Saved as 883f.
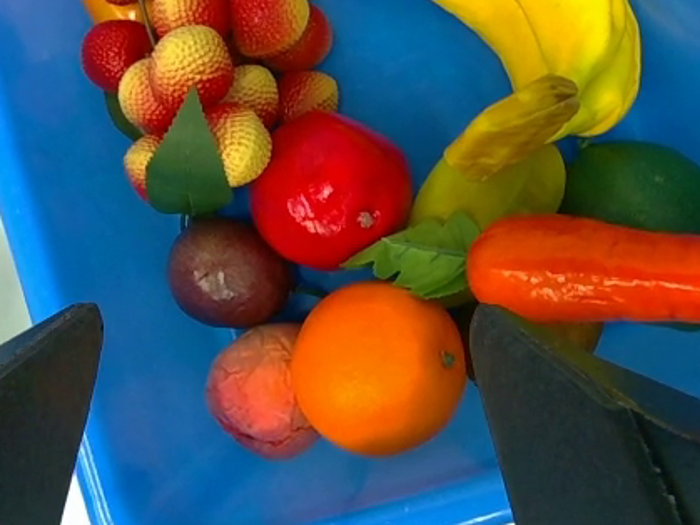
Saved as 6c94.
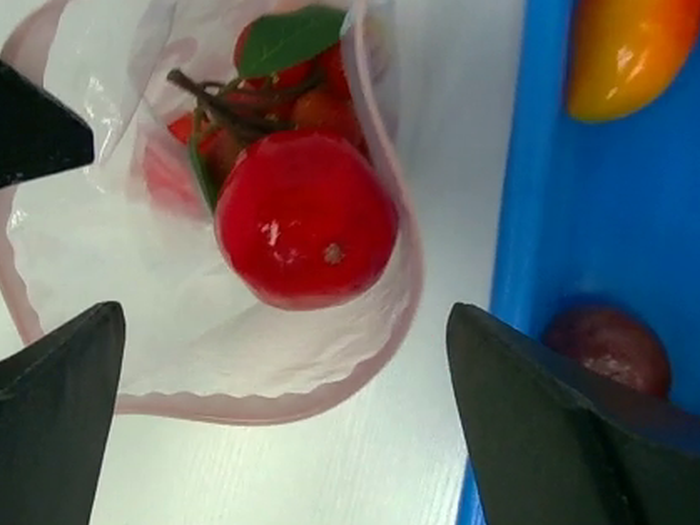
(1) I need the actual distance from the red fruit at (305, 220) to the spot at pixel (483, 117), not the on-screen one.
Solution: 0.199 m
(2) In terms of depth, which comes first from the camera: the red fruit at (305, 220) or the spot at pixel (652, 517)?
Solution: the spot at pixel (652, 517)
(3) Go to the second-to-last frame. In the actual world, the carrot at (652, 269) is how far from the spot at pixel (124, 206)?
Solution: 0.238 m
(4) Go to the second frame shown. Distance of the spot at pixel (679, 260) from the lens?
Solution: 0.373 m
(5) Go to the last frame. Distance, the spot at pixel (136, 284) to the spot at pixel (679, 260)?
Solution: 0.339 m
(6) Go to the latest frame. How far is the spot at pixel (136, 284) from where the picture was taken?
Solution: 0.449 m
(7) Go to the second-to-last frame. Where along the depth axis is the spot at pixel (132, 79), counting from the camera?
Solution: 0.294 m
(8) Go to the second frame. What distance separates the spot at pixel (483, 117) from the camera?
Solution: 0.402 m
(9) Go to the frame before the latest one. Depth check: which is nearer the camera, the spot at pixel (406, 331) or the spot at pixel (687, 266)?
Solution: the spot at pixel (687, 266)
